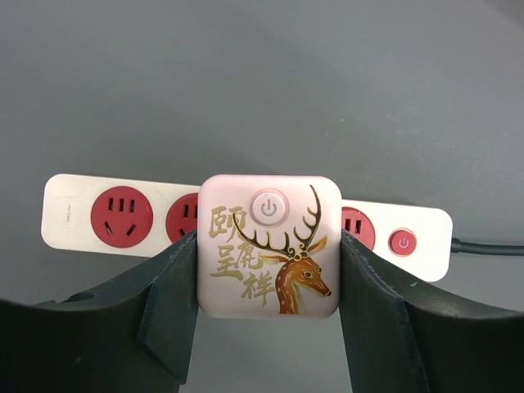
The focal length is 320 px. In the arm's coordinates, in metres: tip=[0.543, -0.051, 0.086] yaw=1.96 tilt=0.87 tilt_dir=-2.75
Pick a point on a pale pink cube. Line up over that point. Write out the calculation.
Pale pink cube: pixel (270, 282)
Where the gripper would land: (268, 238)
Error right in the picture ~ 0.002 m
Error up in the picture ~ -0.014 m
Picture right, in the arm's axes = (cos(yaw), sin(yaw)) = (cos(1.96), sin(1.96)) = (-0.379, 0.925)
Picture up, in the arm's axes = (-sin(yaw), cos(yaw)) = (-0.925, -0.379)
Move = error right * picture right + error up * picture up = 0.002 * (-0.379, 0.925) + (-0.014) * (-0.925, -0.379) = (0.012, 0.007) m
Goal = tip + move = (0.543, -0.051) + (0.012, 0.007) = (0.555, -0.044) m
Length of the move = sqrt(0.012**2 + 0.007**2) = 0.014 m
Lined up before moving (within 0.02 m)? 0.014 < 0.02, so yes
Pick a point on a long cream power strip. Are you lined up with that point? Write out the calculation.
Long cream power strip: pixel (90, 217)
Where the gripper would land: (268, 238)
Error right in the picture ~ -0.107 m
Error up in the picture ~ 0.007 m
Picture right, in the arm's axes = (cos(yaw), sin(yaw)) = (cos(1.96), sin(1.96)) = (-0.379, 0.925)
Picture up, in the arm's axes = (-sin(yaw), cos(yaw)) = (-0.925, -0.379)
Move = error right * picture right + error up * picture up = -0.107 * (-0.379, 0.925) + 0.007 * (-0.925, -0.379) = (0.034, -0.102) m
Goal = tip + move = (0.543, -0.051) + (0.034, -0.102) = (0.577, -0.153) m
Length of the move = sqrt(0.034**2 + (-0.102)**2) = 0.108 m
Lined up (within 0.02 m)? 0.108 >= 0.02, so no
